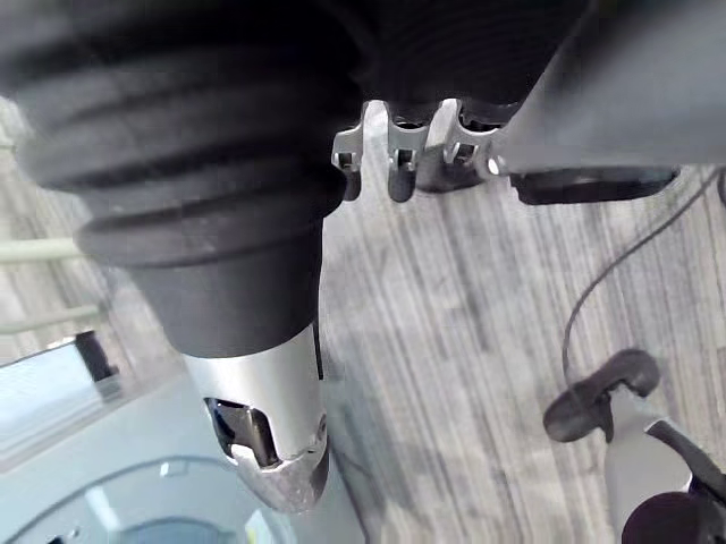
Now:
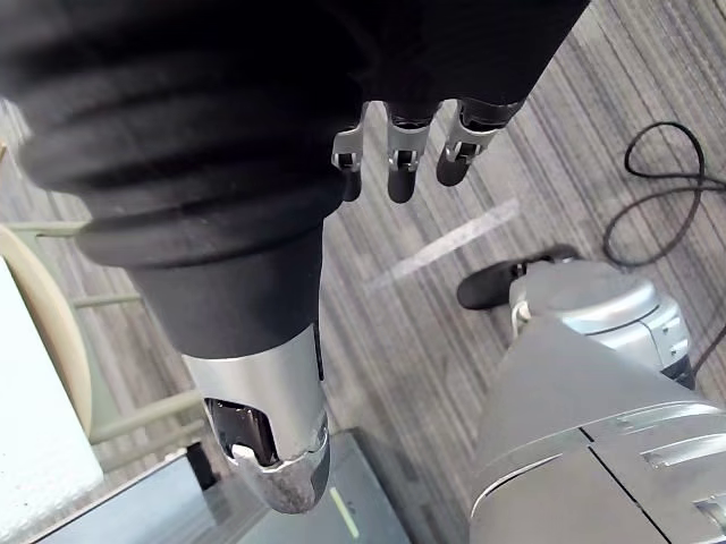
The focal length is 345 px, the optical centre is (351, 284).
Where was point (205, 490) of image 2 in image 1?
[98, 381]
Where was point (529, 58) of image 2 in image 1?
on the gripper
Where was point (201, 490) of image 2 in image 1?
[92, 381]
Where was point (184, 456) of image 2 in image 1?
[72, 343]
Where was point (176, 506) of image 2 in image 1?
[59, 394]
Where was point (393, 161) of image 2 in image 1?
on the gripper
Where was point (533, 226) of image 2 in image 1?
hidden
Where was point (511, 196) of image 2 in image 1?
hidden
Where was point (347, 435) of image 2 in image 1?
hidden
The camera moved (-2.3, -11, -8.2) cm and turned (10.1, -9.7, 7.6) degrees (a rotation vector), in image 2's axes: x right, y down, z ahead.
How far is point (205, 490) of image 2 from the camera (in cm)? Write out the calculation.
Match in image 1: (98, 381)
Lens distortion: small
Without the rotation = (98, 381) rotated by (-10.1, 9.7, -7.6) degrees = (182, 466)
Parallax in y = 466 - 490 = -24 px
Pixels from centre = 466 - 284 = 182 px
Depth = (focal length * move down - pixels from centre * move ahead) / parallax = (345 * (-11) - 182 * (-8.2)) / (-24) = (-3795 - (-1492.4)) / (-24) = -2302.6 / (-24) = 95.9 cm
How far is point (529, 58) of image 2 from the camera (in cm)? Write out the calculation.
Match in image 1: it moves with the camera, so can't triangulate
Depth by eye ≈ 7.7 cm
